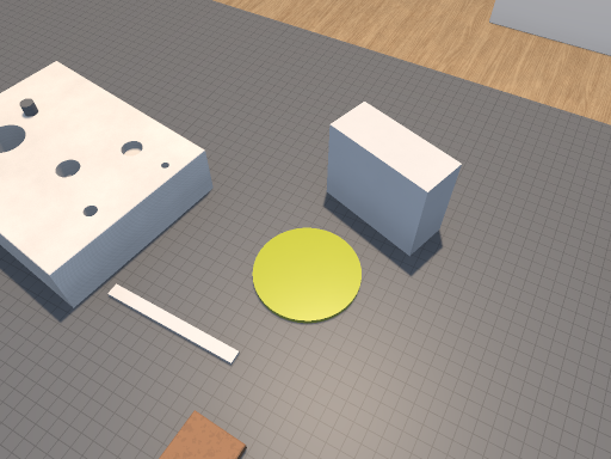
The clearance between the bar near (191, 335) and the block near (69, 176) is 0.011 m.
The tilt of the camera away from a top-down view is 37°.
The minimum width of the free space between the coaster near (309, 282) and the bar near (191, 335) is 0.040 m.
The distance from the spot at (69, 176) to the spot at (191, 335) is 0.176 m.
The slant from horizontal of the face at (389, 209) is 90°.
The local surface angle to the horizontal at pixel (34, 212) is 0°.
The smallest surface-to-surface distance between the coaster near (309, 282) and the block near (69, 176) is 0.080 m.
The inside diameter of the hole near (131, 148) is 0.018 m.
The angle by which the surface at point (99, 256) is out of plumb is 0°.
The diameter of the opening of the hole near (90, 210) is 0.011 m.
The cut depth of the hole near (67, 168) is 0.015 m.
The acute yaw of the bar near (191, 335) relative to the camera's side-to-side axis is 29°.
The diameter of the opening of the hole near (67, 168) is 0.020 m.
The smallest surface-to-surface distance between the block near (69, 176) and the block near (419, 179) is 0.102 m.
